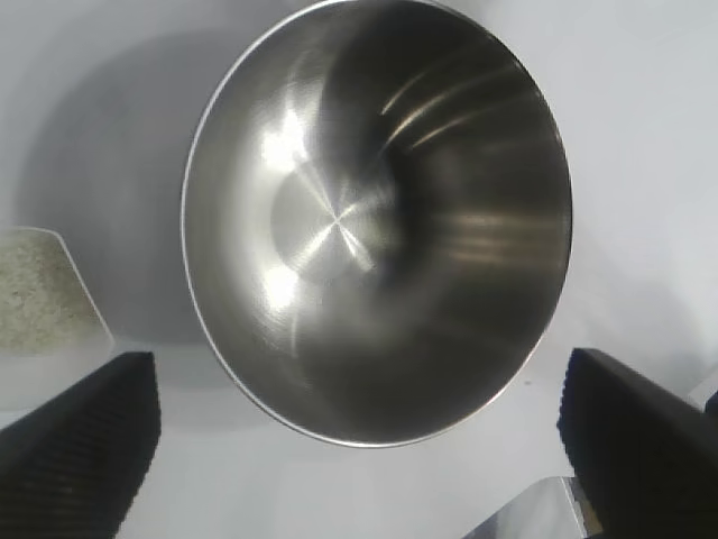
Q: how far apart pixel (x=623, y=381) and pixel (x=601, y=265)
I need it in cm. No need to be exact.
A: About 38 centimetres apart.
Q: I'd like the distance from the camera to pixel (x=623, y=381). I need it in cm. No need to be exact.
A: Around 10 centimetres.
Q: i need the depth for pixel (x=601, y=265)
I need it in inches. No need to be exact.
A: Pixel (x=601, y=265) sits about 18 inches away.
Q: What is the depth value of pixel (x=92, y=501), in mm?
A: It's roughly 96 millimetres from the lens.
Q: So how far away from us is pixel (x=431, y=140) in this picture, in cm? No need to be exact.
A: It's roughly 34 centimetres from the lens.
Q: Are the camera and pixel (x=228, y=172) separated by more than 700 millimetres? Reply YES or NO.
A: NO.
